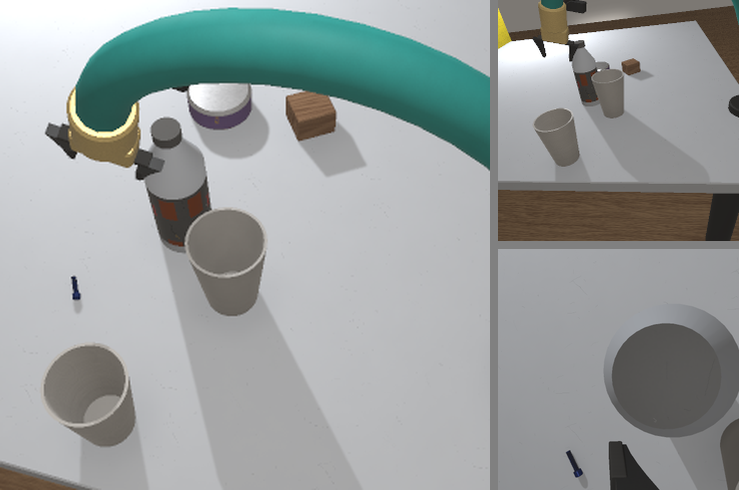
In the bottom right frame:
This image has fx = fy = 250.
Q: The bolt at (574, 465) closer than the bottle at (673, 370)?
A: No.
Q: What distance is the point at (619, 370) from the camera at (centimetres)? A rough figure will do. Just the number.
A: 7
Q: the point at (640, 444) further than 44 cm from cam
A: No.
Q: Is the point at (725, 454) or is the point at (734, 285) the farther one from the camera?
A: point at (734, 285)
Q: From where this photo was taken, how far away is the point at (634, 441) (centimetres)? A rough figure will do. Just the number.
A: 26
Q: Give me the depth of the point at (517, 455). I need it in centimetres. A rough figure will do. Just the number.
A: 29
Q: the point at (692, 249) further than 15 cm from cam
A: Yes.
